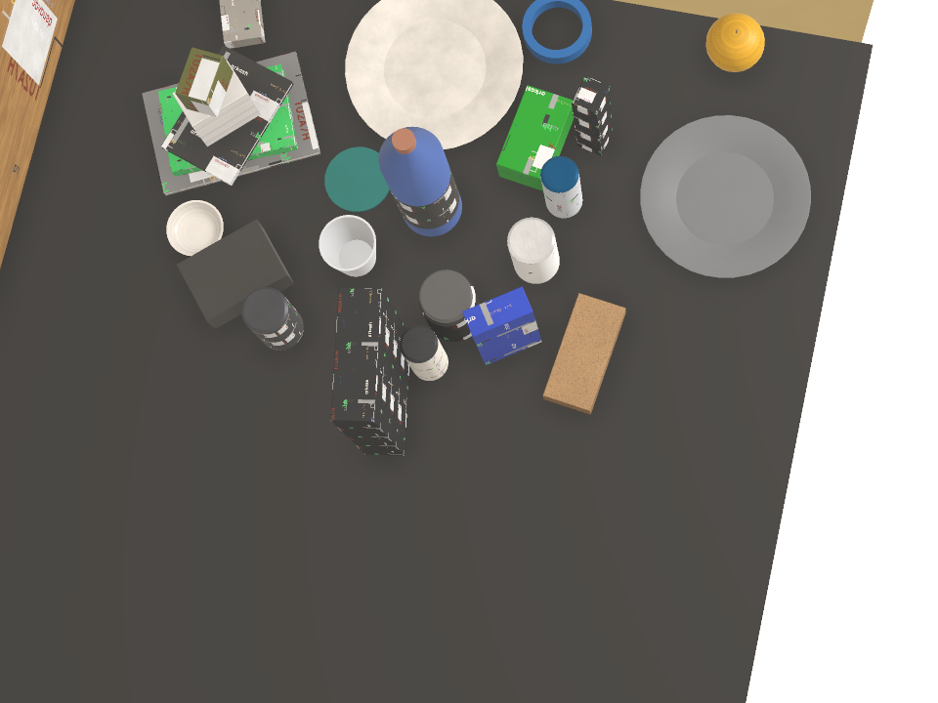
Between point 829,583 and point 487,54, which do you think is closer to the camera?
point 487,54

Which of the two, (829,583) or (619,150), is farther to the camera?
(829,583)

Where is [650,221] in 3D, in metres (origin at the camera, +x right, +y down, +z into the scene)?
(0.258, -0.186, 2.626)

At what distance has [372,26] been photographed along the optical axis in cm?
273.2

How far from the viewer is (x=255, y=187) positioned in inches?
106.83

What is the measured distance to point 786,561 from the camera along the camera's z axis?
3441mm

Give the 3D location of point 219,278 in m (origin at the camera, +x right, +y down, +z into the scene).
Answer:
(-0.357, -0.104, 2.633)

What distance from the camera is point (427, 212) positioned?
2.551 metres

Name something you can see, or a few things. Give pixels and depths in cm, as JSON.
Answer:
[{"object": "box", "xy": [502, 325], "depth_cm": 244.4}]

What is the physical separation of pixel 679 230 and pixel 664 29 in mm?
309

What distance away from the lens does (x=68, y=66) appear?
2.783 m

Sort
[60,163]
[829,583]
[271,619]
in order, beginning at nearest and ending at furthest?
[271,619] < [60,163] < [829,583]

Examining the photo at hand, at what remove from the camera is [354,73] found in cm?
271.8

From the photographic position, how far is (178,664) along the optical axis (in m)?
2.579

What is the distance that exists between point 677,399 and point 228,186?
73.0 centimetres

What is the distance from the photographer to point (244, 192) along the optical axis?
8.903 ft

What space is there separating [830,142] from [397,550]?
0.848 m

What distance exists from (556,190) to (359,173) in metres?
0.330
